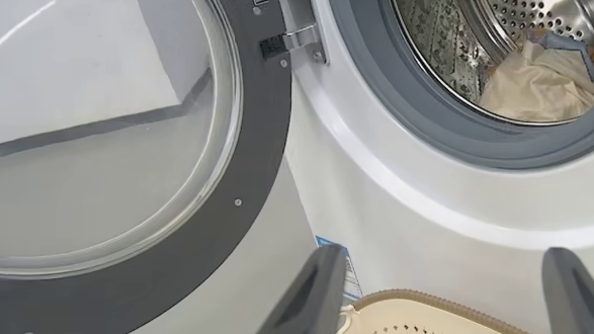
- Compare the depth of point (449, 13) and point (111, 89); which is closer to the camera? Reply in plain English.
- Point (111, 89) is the nearer one.
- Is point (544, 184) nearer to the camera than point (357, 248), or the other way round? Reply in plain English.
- I'd say point (544, 184).
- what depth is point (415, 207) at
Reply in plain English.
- 20.3 in.
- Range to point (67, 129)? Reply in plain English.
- Roughly 17.4 in.
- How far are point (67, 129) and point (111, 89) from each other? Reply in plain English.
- My estimate is 1.8 in.
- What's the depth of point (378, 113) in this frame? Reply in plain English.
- It's 20.2 in away.
